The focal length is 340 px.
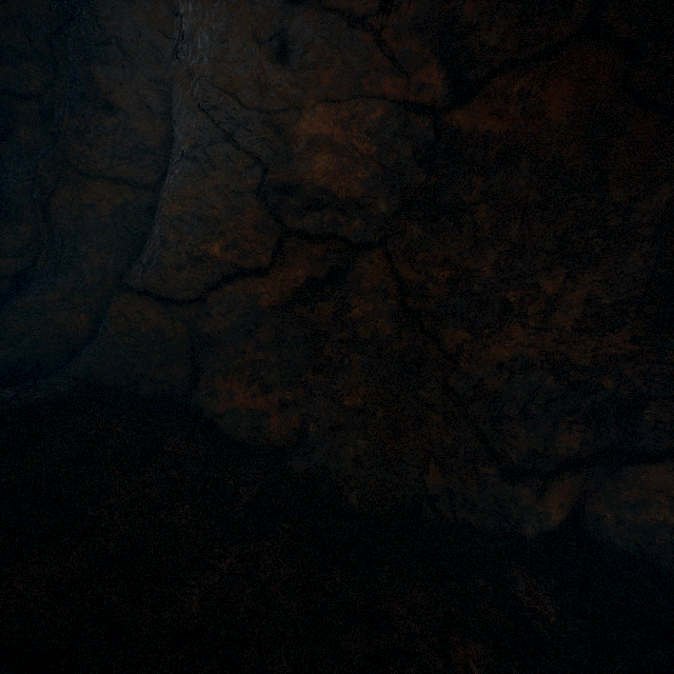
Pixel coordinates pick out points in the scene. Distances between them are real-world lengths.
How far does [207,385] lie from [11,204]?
3793 millimetres

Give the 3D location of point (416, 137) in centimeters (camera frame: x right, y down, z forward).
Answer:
(87, -218, 367)

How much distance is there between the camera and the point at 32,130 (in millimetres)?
4520

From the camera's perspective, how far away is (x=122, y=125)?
4141 millimetres

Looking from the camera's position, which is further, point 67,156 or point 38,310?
point 67,156

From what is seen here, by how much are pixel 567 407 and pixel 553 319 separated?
102cm

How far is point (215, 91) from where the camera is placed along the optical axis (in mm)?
3805

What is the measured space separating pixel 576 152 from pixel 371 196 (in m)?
1.97

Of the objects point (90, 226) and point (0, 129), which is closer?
point (90, 226)

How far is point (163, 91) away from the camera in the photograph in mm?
4031

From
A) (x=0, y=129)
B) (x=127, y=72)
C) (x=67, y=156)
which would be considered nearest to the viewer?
(x=127, y=72)

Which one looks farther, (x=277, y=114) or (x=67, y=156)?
(x=67, y=156)

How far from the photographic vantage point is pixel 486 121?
3256 millimetres

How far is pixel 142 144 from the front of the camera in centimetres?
422

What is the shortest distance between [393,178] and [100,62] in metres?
3.77

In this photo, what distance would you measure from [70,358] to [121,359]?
2.33 feet

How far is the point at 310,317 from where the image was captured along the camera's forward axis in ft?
13.1

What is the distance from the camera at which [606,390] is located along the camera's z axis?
3.81m

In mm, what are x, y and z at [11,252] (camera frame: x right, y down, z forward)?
(-4386, -1141, 4535)

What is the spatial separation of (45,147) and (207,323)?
3215 millimetres

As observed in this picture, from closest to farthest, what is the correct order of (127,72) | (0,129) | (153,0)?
(153,0)
(127,72)
(0,129)

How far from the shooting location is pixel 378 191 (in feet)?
12.7

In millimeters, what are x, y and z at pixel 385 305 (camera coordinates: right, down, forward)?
(537, -340, 3693)
